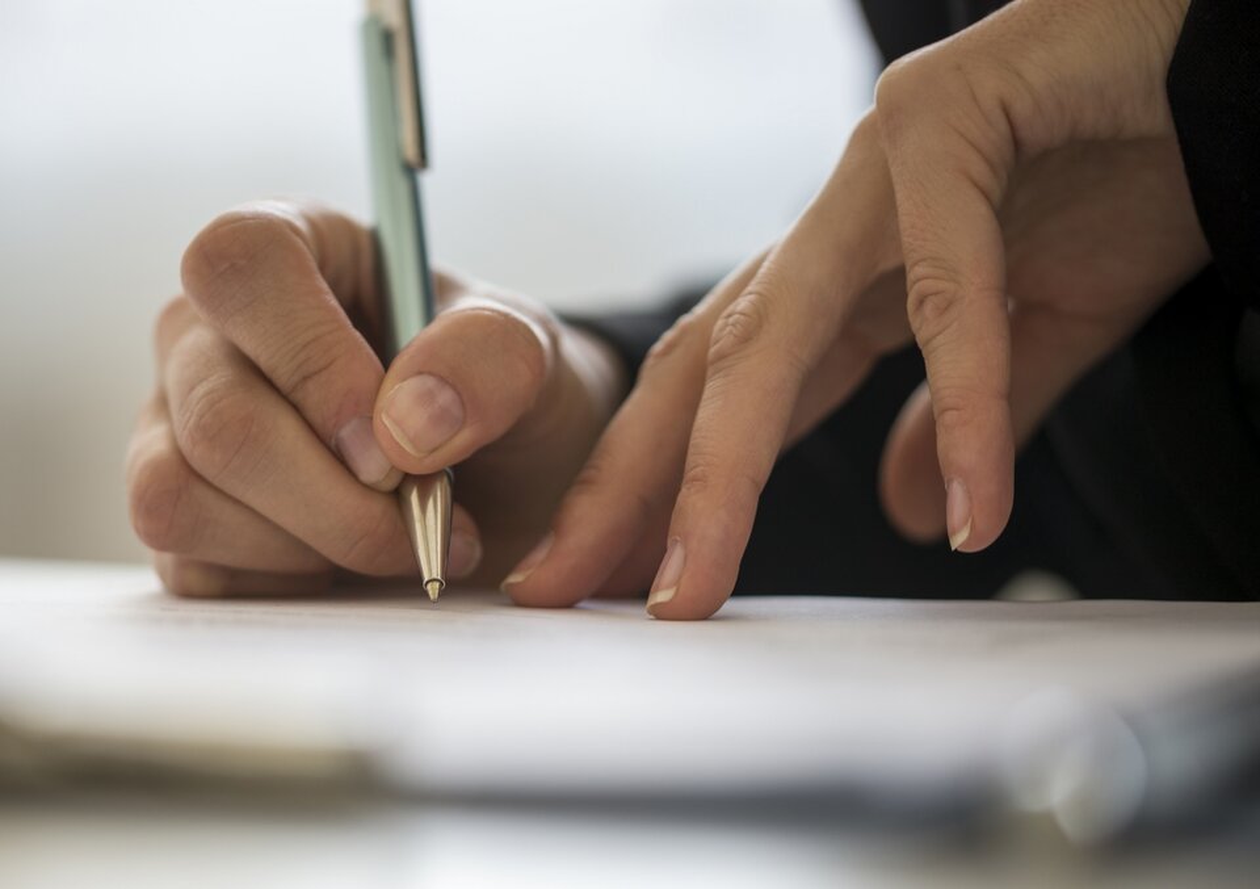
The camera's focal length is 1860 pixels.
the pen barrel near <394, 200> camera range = 29.6 centimeters
